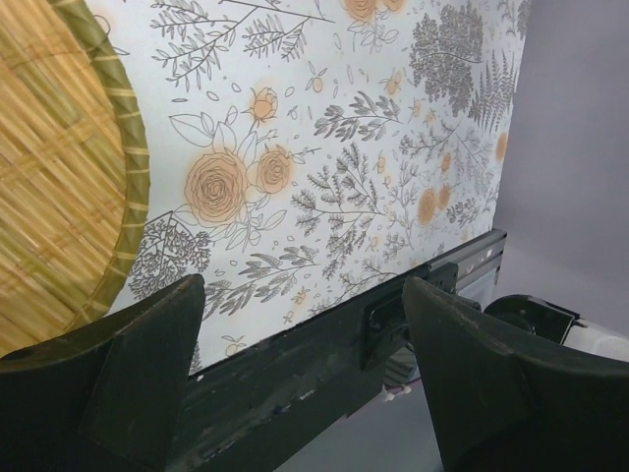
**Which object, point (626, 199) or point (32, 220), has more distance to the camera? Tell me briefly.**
It's point (626, 199).

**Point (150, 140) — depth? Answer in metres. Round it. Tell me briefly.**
It's 0.18 metres away.

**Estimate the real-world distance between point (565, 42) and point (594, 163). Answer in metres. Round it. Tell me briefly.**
My estimate is 0.17 metres.

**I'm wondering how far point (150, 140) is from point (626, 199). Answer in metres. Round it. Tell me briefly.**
Straight line: 0.60 metres.

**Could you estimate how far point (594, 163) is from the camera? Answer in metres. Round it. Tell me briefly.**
0.52 metres from the camera.

